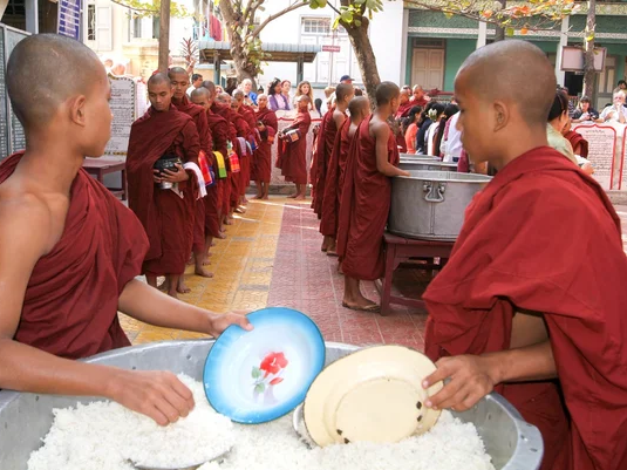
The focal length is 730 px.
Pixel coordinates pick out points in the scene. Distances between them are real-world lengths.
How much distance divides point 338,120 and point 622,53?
76.3ft

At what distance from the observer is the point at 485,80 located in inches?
73.0

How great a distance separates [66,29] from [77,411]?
5.91 m

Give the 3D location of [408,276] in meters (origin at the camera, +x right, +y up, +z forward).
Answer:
(0.93, -0.40, 7.13)

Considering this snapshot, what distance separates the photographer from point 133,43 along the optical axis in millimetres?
29315

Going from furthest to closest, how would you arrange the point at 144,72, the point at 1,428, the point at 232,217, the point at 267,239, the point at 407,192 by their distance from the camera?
the point at 144,72 → the point at 232,217 → the point at 267,239 → the point at 407,192 → the point at 1,428

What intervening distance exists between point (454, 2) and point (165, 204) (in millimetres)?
5926

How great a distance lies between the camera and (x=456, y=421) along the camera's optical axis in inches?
63.8

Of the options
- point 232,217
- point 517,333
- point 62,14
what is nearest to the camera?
point 517,333

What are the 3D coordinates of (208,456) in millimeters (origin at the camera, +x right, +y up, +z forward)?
(-216, -453, 1481)

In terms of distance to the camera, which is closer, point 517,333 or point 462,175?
point 517,333

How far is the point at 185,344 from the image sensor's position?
179 centimetres

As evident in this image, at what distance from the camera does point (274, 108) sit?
608 inches

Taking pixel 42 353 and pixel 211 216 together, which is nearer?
pixel 42 353

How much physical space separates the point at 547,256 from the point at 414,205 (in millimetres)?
3716

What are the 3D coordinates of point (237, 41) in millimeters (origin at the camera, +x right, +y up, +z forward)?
(-1520, 3858, 14461)

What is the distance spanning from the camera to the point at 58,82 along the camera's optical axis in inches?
67.0

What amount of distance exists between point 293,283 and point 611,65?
982 inches

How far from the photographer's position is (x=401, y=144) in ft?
34.0

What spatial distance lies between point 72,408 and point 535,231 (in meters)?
1.09

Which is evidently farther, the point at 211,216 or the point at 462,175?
the point at 211,216

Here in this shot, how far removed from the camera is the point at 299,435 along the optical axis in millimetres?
1636

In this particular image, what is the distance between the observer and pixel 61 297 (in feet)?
5.78
